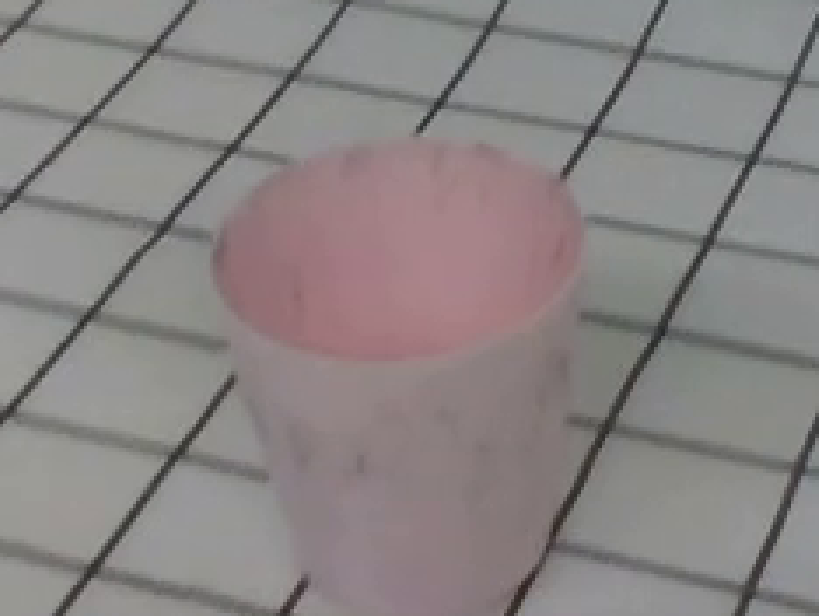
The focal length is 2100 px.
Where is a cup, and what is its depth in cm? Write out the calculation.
Position in the image: (400, 274)
Edges: (239, 383), (568, 383)
Apparent size = 568 - 239 = 329 px
Actual size ≈ 6.9 cm
Depth = focal length × actual size / apparent size = 2100 × 6.9 / 329 = 44.0 cm
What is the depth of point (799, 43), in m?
0.654
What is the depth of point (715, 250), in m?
0.581
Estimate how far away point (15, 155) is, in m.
0.630
